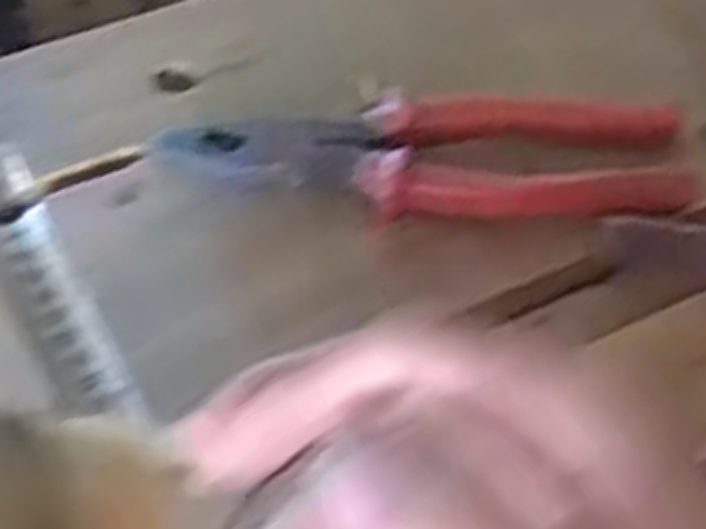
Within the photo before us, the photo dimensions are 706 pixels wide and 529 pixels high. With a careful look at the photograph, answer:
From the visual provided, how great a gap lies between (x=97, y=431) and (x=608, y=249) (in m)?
0.215

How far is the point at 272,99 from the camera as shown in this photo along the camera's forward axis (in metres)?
0.499

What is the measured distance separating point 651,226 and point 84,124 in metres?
0.211

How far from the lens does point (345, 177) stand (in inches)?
17.60

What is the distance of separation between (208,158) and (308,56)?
8.3 cm

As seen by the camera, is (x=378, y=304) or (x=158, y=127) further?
(x=158, y=127)

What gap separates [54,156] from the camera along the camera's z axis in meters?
0.477

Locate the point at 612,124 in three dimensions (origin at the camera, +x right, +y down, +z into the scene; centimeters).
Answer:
(9.0, -4.9, 44.8)

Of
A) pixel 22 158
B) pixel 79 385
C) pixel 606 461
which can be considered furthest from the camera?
pixel 22 158

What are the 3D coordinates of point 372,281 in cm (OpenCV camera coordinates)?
(0.7, 0.6, 43.5)

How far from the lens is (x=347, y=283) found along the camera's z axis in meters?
0.434

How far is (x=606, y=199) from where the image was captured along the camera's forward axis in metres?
0.431

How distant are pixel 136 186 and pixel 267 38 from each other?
0.323 feet

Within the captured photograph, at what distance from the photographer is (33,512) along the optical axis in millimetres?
246

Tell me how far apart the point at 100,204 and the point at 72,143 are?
36 mm

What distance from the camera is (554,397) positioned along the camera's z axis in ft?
0.765

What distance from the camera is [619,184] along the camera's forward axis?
1.420 ft

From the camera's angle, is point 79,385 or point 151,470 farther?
point 79,385

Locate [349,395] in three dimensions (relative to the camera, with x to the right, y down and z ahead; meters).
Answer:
(-0.001, 0.025, 0.244)

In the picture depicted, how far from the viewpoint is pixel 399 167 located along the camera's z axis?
437 mm

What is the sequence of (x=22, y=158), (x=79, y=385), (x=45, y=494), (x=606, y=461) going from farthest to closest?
(x=22, y=158)
(x=79, y=385)
(x=45, y=494)
(x=606, y=461)

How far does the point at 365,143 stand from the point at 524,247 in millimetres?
66

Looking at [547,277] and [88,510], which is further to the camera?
[547,277]
